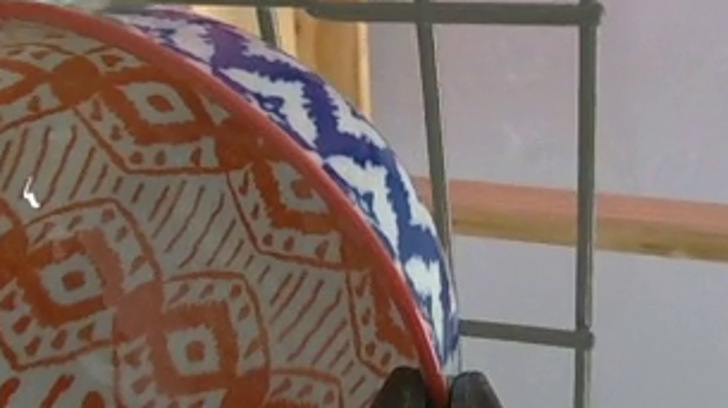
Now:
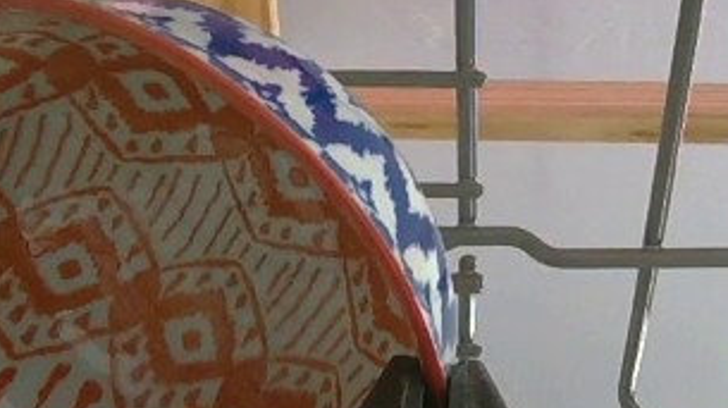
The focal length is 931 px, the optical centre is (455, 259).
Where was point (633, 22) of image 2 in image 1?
[704, 147]
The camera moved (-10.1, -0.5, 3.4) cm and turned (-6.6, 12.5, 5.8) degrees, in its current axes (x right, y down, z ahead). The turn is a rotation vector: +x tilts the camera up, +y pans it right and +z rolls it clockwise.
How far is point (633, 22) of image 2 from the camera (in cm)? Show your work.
In image 1: (704, 147)
Lens distortion: small
With the camera's turn undone = (704, 147) rotated by (6.6, -12.5, -5.8) degrees = (481, 27)
Disparity in x = 481 - 633 = -152 px
Pixels from centre = 481 - 455 = 26 px
Depth = (focal length · move right - pixels from centre · move ahead) / disparity = (931 · (-10.1) - 26 · 3.4) / (-152) = (-9403.1 - 88.4) / (-152) = -9491.5 / (-152) = 62.4 cm
